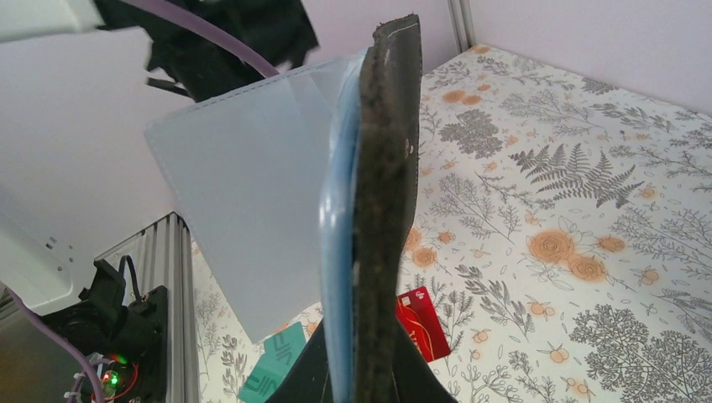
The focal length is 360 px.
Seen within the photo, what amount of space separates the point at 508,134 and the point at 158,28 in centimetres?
46.6

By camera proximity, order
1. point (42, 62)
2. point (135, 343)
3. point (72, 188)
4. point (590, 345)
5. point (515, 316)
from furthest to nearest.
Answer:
1. point (72, 188)
2. point (42, 62)
3. point (135, 343)
4. point (515, 316)
5. point (590, 345)

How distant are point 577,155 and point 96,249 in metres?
0.885

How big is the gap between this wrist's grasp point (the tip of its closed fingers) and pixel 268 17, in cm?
28.1

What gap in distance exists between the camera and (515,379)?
32.3 cm

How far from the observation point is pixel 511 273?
392mm

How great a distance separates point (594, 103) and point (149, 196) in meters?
0.799

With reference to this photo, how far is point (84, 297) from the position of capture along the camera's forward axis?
0.412m

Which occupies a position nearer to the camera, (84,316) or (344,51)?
(84,316)

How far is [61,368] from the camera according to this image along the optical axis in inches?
21.83

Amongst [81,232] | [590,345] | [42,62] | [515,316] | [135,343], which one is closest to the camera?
[590,345]

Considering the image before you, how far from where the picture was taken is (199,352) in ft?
1.581

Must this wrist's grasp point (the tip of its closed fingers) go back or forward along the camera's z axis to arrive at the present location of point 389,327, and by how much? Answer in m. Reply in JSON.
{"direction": "back", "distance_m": 0.034}

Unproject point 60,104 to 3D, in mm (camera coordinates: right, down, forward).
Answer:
(-483, -163, 580)

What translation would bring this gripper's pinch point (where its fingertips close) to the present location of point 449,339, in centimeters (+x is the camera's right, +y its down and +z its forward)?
(9.3, 10.5, 27.4)

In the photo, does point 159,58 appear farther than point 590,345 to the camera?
No

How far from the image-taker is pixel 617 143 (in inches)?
17.91

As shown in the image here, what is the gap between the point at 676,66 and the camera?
44.0cm

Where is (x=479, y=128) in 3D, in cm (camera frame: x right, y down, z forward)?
(19.5, -12.2, 57.6)

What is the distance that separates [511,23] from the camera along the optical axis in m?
0.654

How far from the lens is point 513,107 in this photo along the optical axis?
578 mm

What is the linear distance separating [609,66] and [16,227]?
2.495 ft

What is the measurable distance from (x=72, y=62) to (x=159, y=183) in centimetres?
24.3

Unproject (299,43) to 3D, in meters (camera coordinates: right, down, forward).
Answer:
(-0.050, -0.138, 0.307)

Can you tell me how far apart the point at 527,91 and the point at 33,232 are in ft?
2.264

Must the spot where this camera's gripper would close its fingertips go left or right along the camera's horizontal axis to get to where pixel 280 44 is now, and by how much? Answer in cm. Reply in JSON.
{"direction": "left", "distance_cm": 6.7}

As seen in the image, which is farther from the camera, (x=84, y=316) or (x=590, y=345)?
(x=84, y=316)
